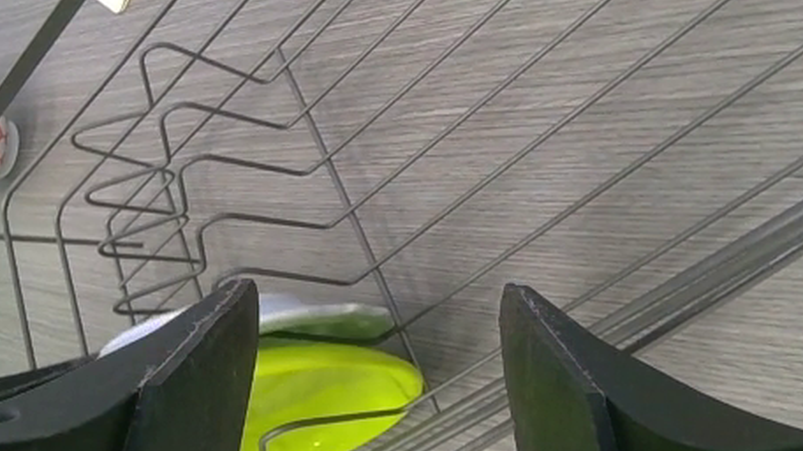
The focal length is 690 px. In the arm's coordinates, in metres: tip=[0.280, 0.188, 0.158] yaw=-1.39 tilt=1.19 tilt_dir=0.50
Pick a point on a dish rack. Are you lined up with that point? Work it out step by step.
Dish rack: at (458, 9)
Where the gripper would land if lowered vertically: (611, 330)
Gap right in the picture ≈ -0.059 m
Gap up in the picture ≈ 0.148 m
Picture right, in the arm's axes = (cos(yaw), sin(yaw)) = (cos(-1.39), sin(-1.39)) = (0.180, -0.984)
Picture up, in the arm's axes = (-sin(yaw), cos(yaw)) = (0.984, 0.180)
Move = gap right × picture right + gap up × picture up = -0.059 × (0.180, -0.984) + 0.148 × (0.984, 0.180) = (0.135, 0.085) m
Goal = tip + move = (0.280, 0.188) + (0.135, 0.085) = (0.415, 0.273) m
Length of the move = √(0.135² + 0.085²) = 0.160 m
Lined up (within 0.02 m)? 0.160 ≥ 0.02, so no
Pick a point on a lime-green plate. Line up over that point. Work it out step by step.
Lime-green plate: at (309, 383)
Where the gripper would land if lowered vertically: (611, 330)
Gap right in the picture ≈ -0.079 m
Gap up in the picture ≈ -0.020 m
Picture right, in the arm's axes = (cos(yaw), sin(yaw)) = (cos(-1.39), sin(-1.39)) = (0.180, -0.984)
Picture up, in the arm's axes = (-sin(yaw), cos(yaw)) = (0.984, 0.180)
Move = gap right × picture right + gap up × picture up = -0.079 × (0.180, -0.984) + (-0.020) × (0.984, 0.180) = (-0.034, 0.074) m
Goal = tip + move = (0.280, 0.188) + (-0.034, 0.074) = (0.246, 0.262) m
Length of the move = √((-0.034)² + 0.074²) = 0.081 m
Lined up already (within 0.02 m)? 0.081 ≥ 0.02, so no
